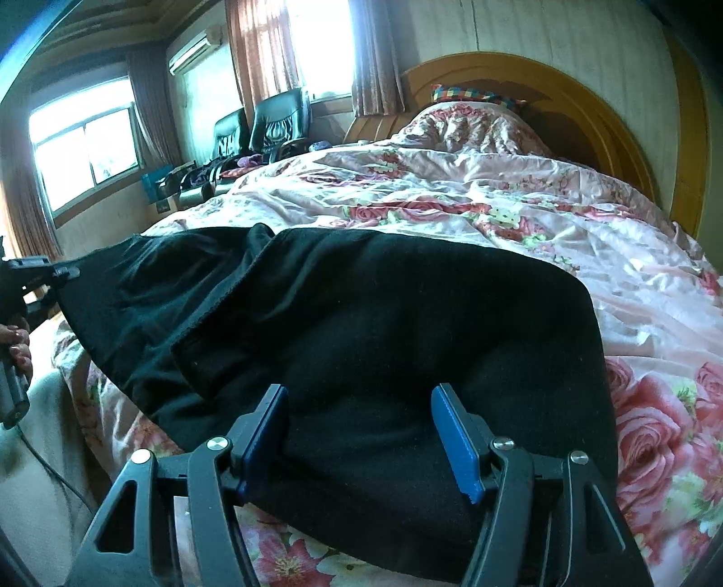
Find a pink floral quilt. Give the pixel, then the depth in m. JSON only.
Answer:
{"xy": [497, 217], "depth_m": 0.345}

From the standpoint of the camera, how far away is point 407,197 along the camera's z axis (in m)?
0.441

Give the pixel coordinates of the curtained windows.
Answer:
(86, 144)

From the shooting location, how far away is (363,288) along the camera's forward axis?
165 millimetres

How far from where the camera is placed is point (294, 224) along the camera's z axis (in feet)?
1.386

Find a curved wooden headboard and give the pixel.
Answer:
(565,90)

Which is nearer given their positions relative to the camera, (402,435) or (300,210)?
(402,435)

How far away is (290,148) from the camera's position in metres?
1.637

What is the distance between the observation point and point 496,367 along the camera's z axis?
0.137 m

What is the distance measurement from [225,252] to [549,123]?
1.795m

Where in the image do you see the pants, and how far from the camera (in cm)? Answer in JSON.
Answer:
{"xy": [361, 325], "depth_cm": 15.7}

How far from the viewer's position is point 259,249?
273 mm

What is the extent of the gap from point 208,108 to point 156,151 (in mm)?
939

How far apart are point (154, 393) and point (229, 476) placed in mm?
153

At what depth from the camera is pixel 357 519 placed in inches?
3.97

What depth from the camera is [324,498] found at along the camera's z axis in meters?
0.109

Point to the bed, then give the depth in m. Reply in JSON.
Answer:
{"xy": [542, 180], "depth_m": 0.473}

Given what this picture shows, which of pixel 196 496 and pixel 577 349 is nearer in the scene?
pixel 196 496

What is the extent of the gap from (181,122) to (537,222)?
12.257 feet

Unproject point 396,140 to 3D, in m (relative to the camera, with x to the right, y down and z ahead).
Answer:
(0.139, -0.661, 0.894)

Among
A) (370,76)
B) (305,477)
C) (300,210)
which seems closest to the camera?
(305,477)

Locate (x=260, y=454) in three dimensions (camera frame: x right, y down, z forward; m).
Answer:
(-0.032, 0.045, 0.078)

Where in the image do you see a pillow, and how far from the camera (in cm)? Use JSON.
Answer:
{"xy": [469, 94], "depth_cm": 108.6}
